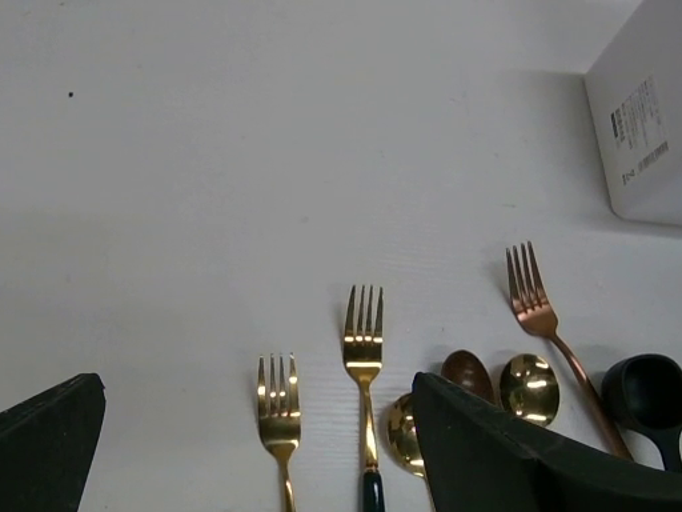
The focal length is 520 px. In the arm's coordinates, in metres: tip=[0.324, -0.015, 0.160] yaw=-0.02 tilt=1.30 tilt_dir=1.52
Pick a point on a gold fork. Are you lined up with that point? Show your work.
Gold fork: at (534, 314)
Going straight down, the gripper lands at: (236, 466)
Gap right in the picture ≈ 0.190 m
Gap up in the picture ≈ 0.096 m
Picture right, in the arm's axes = (cos(yaw), sin(yaw)) = (cos(-0.02), sin(-0.02)) = (1.000, -0.020)
Picture up, in the arm's axes = (-sin(yaw), cos(yaw)) = (0.020, 1.000)
Move = gap right × picture right + gap up × picture up = 0.190 × (1.000, -0.020) + 0.096 × (0.020, 1.000) = (0.192, 0.092) m
Goal = tip + move = (0.324, -0.015) + (0.192, 0.092) = (0.516, 0.077) m
Length of the move = √(0.192² + 0.092²) = 0.213 m
Lined up (within 0.02 m)? 0.213 ≥ 0.02, so no
